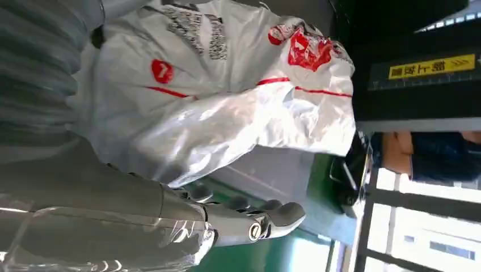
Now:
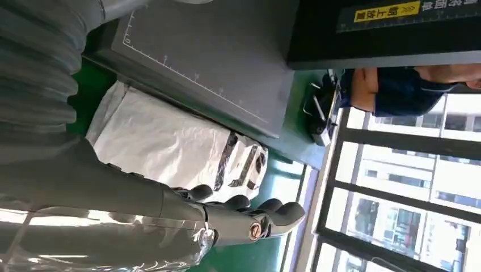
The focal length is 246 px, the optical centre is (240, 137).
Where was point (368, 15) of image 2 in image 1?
[406, 71]
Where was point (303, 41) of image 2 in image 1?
hidden
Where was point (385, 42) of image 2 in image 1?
[433, 102]
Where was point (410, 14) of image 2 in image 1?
[464, 69]
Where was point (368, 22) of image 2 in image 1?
[407, 79]
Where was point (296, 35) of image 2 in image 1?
hidden
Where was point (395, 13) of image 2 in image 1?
[442, 69]
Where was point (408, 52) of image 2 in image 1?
[470, 114]
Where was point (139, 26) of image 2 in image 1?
hidden
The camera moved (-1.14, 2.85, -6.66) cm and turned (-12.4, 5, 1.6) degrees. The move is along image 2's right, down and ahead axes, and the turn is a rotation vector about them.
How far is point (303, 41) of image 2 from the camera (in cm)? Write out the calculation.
In image 1: hidden, so can't triangulate
Depth by eye: about 43.5 cm
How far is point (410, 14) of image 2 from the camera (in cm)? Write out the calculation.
In image 1: (464, 69)
Lens distortion: small
Without the rotation = (464, 69) rotated by (12.4, -5, -1.6) degrees = (442, 8)
Parallax in x = 442 - 410 = 32 px
Pixels from centre = 442 - 240 = 202 px
Depth = (focal length * move right - pixels from centre * move ahead) / parallax = (246 * (-1.14) - 202 * (-6.66)) / 32 = (-280.44 - (-1345.32)) / 32 = 1064.88 / 32 = 33.3 cm
